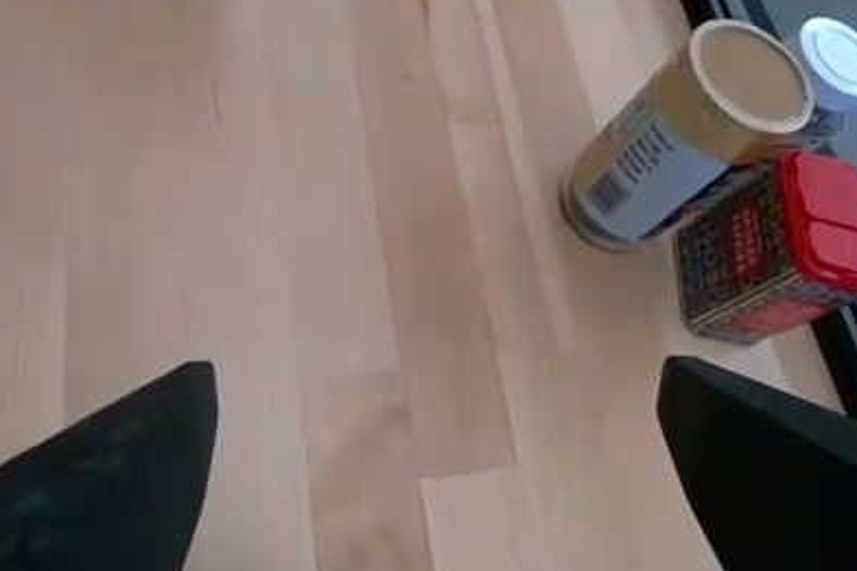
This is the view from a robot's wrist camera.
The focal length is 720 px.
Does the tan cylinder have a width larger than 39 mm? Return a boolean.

True

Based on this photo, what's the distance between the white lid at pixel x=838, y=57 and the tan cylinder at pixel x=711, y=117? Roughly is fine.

About 91 mm.

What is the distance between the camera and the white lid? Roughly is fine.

About 321 mm.

